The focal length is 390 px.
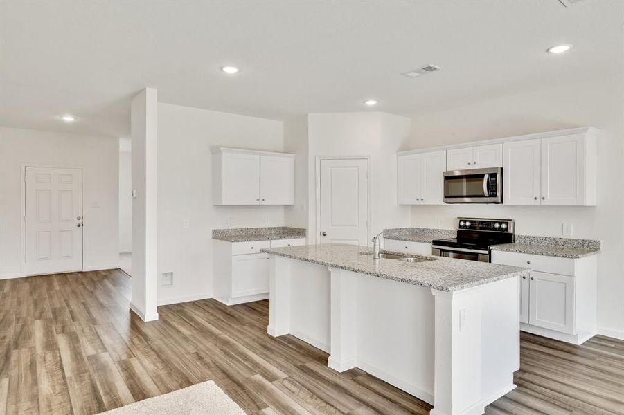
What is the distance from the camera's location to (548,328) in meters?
3.76

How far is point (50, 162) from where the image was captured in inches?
282

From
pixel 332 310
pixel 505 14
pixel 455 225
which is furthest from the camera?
pixel 455 225

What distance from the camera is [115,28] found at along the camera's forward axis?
9.17 ft

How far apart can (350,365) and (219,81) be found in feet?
9.95

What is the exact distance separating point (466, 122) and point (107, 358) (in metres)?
4.83

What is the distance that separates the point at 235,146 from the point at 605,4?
435 cm

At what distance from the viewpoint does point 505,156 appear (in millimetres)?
4355

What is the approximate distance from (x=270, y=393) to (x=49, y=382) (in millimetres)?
1684

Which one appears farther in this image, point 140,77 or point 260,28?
point 140,77

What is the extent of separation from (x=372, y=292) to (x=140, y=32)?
103 inches

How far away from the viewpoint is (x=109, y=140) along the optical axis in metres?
7.75

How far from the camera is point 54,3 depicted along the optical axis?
96.8 inches

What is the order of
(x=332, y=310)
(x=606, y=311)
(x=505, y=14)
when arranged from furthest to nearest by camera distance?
(x=606, y=311) > (x=332, y=310) > (x=505, y=14)

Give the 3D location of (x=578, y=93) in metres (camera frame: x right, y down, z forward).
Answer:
(2.79, -1.20, 4.05)

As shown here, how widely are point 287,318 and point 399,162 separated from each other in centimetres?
287

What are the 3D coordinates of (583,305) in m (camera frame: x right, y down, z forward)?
(2.61, 0.94, 3.72)

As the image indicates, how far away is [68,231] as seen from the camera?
7371 mm

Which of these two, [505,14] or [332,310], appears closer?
[505,14]

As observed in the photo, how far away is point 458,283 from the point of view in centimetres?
226

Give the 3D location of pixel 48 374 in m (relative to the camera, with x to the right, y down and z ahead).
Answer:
(-2.06, 1.30, 3.02)

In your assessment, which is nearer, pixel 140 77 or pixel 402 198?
pixel 140 77

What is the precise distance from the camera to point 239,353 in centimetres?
342
